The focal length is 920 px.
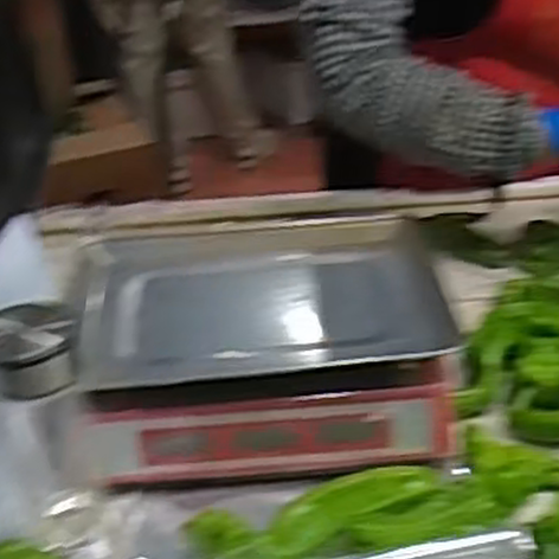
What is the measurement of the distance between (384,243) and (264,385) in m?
0.191

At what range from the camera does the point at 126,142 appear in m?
2.404

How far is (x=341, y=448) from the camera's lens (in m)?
0.767

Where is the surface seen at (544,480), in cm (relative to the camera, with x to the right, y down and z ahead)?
(21.3, 16.2, 73.7)

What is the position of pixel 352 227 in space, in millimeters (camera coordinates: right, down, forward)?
(69, -48, 885)

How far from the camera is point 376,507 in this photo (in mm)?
710

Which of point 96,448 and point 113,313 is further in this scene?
point 113,313

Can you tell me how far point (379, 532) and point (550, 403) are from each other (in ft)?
0.667

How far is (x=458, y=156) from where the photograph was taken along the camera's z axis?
907 millimetres

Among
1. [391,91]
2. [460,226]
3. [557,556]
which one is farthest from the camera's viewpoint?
[460,226]

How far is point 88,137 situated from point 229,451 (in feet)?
5.663

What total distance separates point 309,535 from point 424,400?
0.156 meters

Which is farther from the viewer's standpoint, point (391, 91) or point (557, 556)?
point (391, 91)

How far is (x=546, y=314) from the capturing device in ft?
2.971

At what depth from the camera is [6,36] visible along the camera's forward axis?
3.305 ft

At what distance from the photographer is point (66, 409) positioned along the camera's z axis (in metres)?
0.717

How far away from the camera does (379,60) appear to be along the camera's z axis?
92.7 cm

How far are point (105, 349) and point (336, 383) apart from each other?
0.202 metres

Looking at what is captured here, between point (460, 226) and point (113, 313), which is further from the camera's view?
point (460, 226)

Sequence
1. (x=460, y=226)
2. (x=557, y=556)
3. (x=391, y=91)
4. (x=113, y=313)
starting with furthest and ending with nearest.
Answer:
1. (x=460, y=226)
2. (x=391, y=91)
3. (x=113, y=313)
4. (x=557, y=556)

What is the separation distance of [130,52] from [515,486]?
2.094 m

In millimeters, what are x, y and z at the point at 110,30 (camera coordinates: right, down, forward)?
(-479, -704, 2675)

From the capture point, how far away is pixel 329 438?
2.524ft
